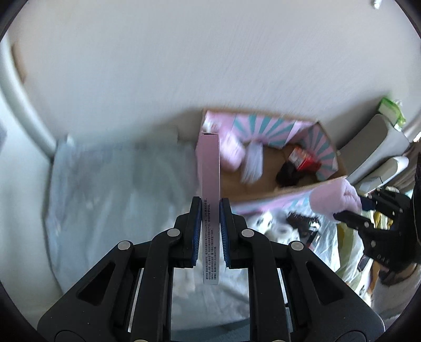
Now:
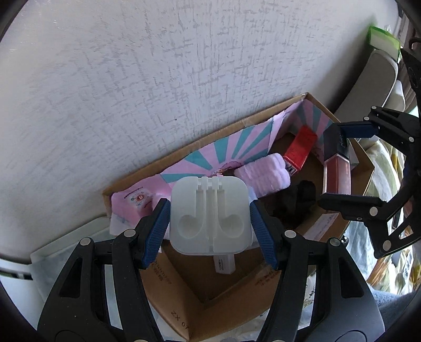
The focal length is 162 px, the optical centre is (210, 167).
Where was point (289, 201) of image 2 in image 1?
[291, 171]
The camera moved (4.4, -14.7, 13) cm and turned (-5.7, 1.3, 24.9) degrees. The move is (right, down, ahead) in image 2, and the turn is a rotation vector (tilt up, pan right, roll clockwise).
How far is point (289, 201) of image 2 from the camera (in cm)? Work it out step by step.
Match in image 1: (291, 171)
Lens distortion: too large to triangulate
Estimated depth ≈ 20.1 cm
